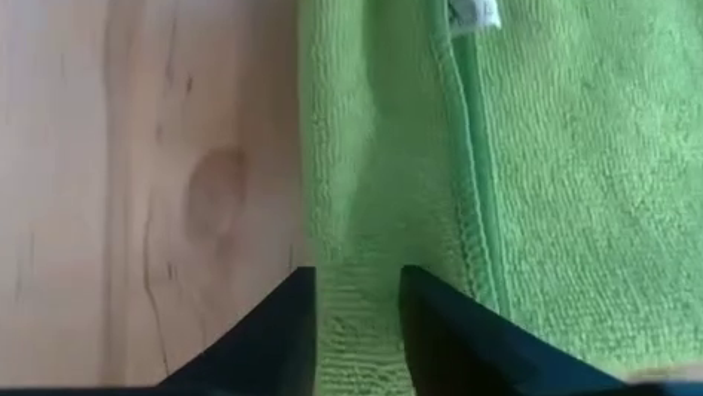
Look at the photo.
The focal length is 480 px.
Q: Distance of the point at (101, 127) from the lens?
1. 6.7 centimetres
2. 12.9 centimetres
A: 2.
Q: does the camera sit more than 20 centimetres from the point at (315, 36)
1. Yes
2. No
A: 2.
Q: Depth estimate for the point at (700, 201), please.
1. 19.3 centimetres
2. 13.3 centimetres
A: 2.
